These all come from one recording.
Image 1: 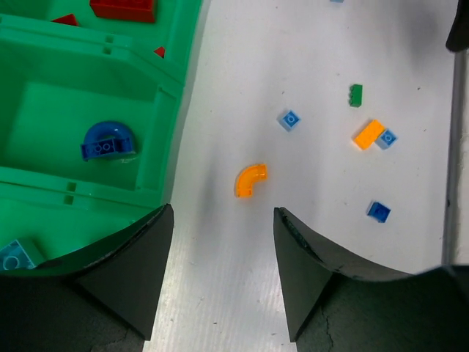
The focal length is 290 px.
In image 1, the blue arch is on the left.
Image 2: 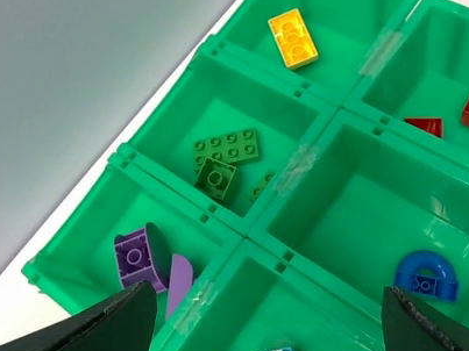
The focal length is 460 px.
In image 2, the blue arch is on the right.
